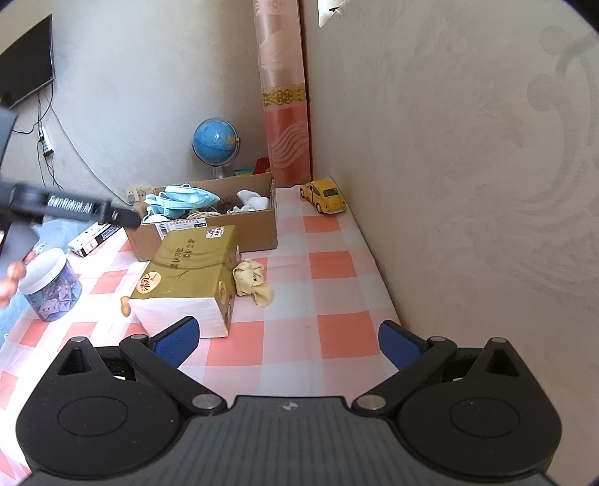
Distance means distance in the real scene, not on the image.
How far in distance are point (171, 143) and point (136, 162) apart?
0.23m

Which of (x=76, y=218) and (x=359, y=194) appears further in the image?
(x=359, y=194)

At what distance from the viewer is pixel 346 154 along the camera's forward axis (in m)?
0.47

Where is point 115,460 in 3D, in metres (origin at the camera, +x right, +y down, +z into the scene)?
(-0.030, 0.035, 0.031)

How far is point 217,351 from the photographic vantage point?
256mm

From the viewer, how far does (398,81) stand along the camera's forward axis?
21.5cm

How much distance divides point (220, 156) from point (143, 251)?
0.85m

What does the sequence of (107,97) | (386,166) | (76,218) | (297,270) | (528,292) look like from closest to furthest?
(528,292)
(76,218)
(386,166)
(297,270)
(107,97)

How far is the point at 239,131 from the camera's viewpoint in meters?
1.24

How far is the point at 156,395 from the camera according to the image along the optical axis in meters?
0.05

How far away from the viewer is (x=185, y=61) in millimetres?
1007

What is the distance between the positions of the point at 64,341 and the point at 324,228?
16.32 inches

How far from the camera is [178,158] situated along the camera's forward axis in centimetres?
128.3

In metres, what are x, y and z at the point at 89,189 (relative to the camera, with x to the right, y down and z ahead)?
(-1.184, -0.394, 1.302)

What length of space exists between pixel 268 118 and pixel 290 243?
61.9 cm

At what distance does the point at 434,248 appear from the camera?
0.21 m

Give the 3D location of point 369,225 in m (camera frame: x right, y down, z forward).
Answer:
(0.111, -0.043, 0.377)

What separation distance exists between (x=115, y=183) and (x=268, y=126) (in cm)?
101.8

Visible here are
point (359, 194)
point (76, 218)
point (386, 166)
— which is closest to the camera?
point (76, 218)

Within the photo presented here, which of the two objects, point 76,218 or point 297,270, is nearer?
point 76,218

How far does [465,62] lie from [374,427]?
0.19 meters

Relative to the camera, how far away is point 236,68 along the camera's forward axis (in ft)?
3.47
